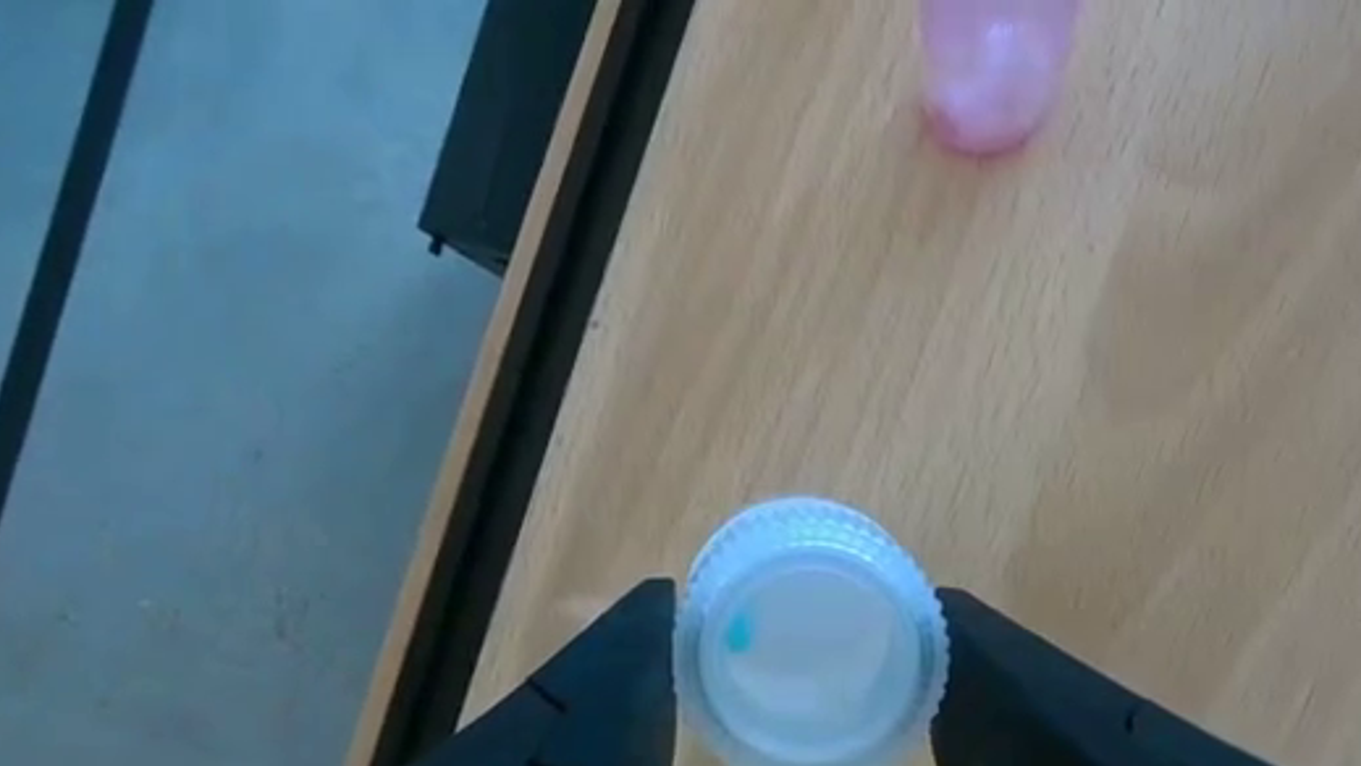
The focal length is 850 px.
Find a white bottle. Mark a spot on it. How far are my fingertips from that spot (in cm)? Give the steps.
Where the fingertips would meet: at (815, 628), depth ≈ 11.0 cm
White bottle: at (806, 644), depth ≈ 9.6 cm
Ahead = object depth - fingertip depth = 9.6 - 11.0 = -1.4 cm
Right of the fingertips ≈ -0.2 cm
Down from the fingertips ≈ -0.1 cm
Straight-line distance = √(ahead² + right² + down²) = √((-1.4)² + (-0.2)² + (-0.1)²) = 1.4 cm
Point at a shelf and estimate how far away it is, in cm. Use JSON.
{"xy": [1254, 449], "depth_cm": 14.4}
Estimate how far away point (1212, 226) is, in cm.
14.7
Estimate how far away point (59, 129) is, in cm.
139.1
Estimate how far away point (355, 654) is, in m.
1.195
